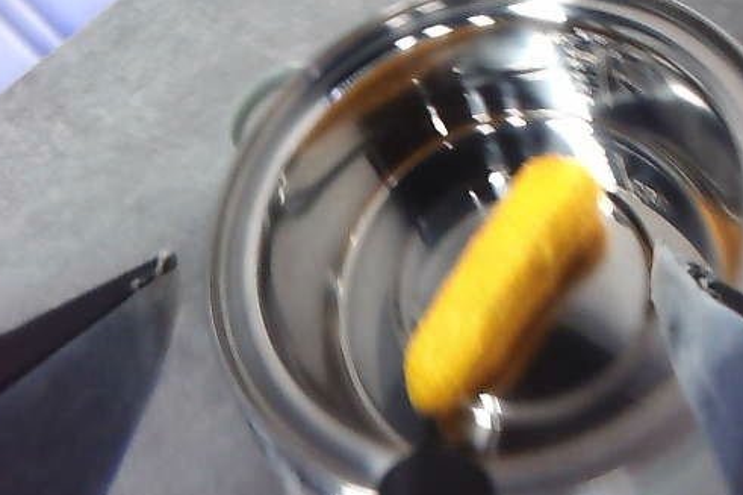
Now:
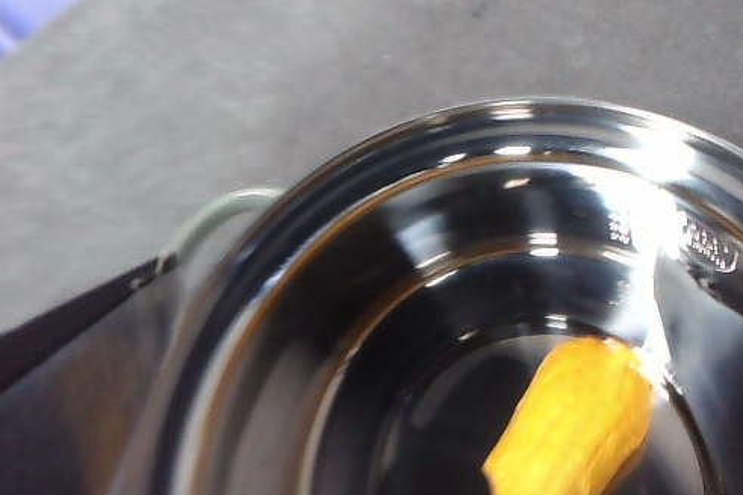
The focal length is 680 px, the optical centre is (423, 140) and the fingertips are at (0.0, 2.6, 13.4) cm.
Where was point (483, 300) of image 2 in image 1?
[479, 157]
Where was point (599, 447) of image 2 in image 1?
[560, 223]
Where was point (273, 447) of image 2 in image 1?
[328, 243]
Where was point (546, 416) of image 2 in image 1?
[520, 203]
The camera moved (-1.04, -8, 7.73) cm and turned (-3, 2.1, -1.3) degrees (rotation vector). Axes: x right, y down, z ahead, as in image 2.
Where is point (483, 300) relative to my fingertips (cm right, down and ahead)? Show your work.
In image 1: (479, 157)
Lens distortion: small
With the camera's turn undone = (479, 157) rotated by (3, -2.1, 1.3) degrees = (454, 122)
Disparity in y = 122 - 300 = -178 px
Pixels from centre = 122 - 140 = -18 px
Depth = (focal length · move down - pixels from centre · move ahead) / disparity = (680 · (-8) - (-18) · 7.73) / (-178) = (-5440 - (-139.14)) / (-178) = -5300.86 / (-178) = 29.8 cm
Right of the camera = (x - centre x) · depth / focal length = (483 - 423) · 29.8 / 680 = 2.6 cm
Down from the camera = (y - centre y) · depth / focal length = (300 - 140) · 29.8 / 680 = 7.0 cm
Offset = (right, down, depth) - fingertips = (2.6, 7.0, 29.8) - (0.0, 2.6, 13.4) = (2.6, 4.4, 16.4) cm
Is that point where the fingertips would close? no
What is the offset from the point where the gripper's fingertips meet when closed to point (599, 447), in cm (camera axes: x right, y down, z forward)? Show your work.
In image 1: (560, 223)
Lens distortion: small
With the camera's turn undone = (560, 223) rotated by (3, -2.1, 1.3) degrees = (532, 189)
Disparity in y = 189 - 447 = -258 px
Pixels from centre = 189 - 140 = 49 px
Depth = (focal length · move down - pixels from centre · move ahead) / disparity = (680 · (-8) - 49 · 7.73) / (-258) = (-5440 - 378.77) / (-258) = -5818.77 / (-258) = 22.6 cm
Right of the camera = (x - centre x) · depth / focal length = (599 - 423) · 22.6 / 680 = 5.8 cm
Down from the camera = (y - centre y) · depth / focal length = (447 - 140) · 22.6 / 680 = 10.2 cm
Offset = (right, down, depth) - fingertips = (5.8, 10.2, 22.6) - (0.0, 2.6, 13.4) = (5.8, 7.6, 9.2) cm
Is that point where the fingertips would close? no
